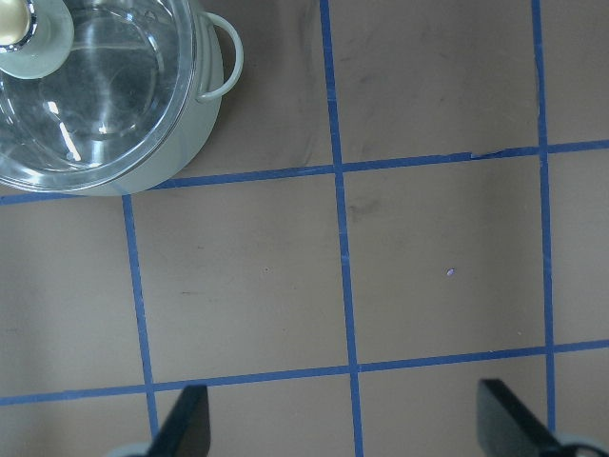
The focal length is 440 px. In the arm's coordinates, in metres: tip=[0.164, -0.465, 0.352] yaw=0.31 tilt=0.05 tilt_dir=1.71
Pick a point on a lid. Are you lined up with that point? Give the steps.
Lid: pixel (96, 71)
Spot straight below the gripper: (315, 265)
Offset right in the image ≈ -0.213 m
Offset up in the image ≈ 0.204 m
Image right, in the arm's axes = (cos(yaw), sin(yaw)) = (cos(0.31), sin(0.31)) = (0.952, 0.305)
Image up, in the arm's axes = (-sin(yaw), cos(yaw)) = (-0.305, 0.952)
Move = offset right × image right + offset up × image up = -0.213 × (0.952, 0.305) + 0.204 × (-0.305, 0.952) = (-0.265, 0.129) m
New position = tip + move = (0.164, -0.465) + (-0.265, 0.129) = (-0.101, -0.336) m
Distance to move = √((-0.265)² + 0.129²) = 0.295 m
Lined up (within 0.02 m)? 0.295 ≥ 0.02, so no
